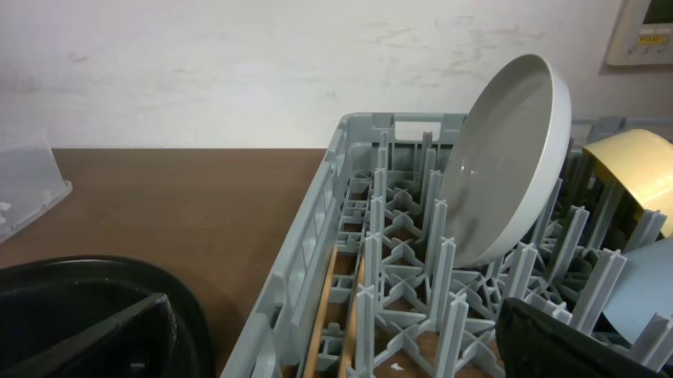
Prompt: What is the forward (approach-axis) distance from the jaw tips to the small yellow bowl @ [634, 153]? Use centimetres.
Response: Approximately 21.1 cm.

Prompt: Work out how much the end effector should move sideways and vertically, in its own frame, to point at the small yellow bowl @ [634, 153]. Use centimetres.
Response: Right by 26.1 cm, down by 2.4 cm.

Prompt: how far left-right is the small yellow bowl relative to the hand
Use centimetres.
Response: Right by 26.1 cm.

